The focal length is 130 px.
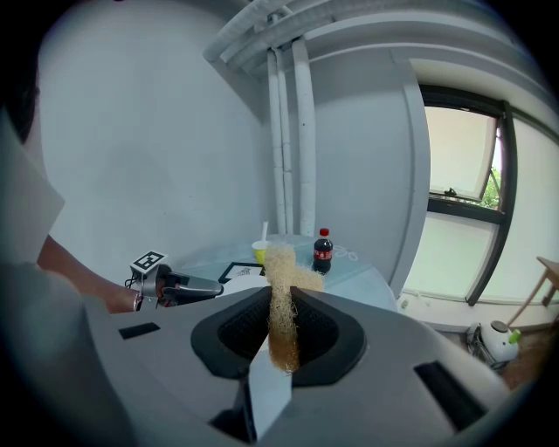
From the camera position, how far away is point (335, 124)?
654mm

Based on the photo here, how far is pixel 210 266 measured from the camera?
1.635 ft

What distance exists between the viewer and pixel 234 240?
921 millimetres

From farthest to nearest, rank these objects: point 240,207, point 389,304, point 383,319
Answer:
point 240,207
point 389,304
point 383,319

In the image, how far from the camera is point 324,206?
0.86m

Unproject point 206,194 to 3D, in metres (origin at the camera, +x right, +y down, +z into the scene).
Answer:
(-0.437, -0.172, 0.716)

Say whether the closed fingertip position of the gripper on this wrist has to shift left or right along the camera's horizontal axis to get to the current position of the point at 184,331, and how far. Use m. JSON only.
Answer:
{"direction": "left", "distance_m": 0.036}

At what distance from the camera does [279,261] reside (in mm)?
114

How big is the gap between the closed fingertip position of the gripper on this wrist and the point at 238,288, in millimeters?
171

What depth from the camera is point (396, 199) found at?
581 millimetres

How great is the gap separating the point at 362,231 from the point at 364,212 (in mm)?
123

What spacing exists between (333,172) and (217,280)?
0.83 meters

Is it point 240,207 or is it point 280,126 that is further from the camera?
point 240,207

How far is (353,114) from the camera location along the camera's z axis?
57.5 centimetres

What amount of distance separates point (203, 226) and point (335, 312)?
0.83m

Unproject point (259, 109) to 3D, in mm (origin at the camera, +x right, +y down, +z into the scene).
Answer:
(-170, -961, 905)

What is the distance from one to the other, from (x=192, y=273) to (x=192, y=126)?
0.77 metres

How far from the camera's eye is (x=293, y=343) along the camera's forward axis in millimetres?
87

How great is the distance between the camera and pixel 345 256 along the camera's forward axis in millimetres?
512

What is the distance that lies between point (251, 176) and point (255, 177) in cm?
4.3

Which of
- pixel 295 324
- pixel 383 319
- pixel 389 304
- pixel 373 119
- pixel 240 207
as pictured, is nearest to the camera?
pixel 383 319

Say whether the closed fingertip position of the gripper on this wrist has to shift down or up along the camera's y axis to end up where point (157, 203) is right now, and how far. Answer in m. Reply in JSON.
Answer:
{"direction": "up", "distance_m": 0.148}

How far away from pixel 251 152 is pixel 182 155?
1.656ft

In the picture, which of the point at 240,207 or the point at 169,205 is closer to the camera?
the point at 169,205

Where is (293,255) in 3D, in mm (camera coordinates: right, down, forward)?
(12, 30, 119)

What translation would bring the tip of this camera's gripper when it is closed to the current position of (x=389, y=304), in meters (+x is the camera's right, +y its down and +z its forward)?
(0.305, 0.169, 0.158)
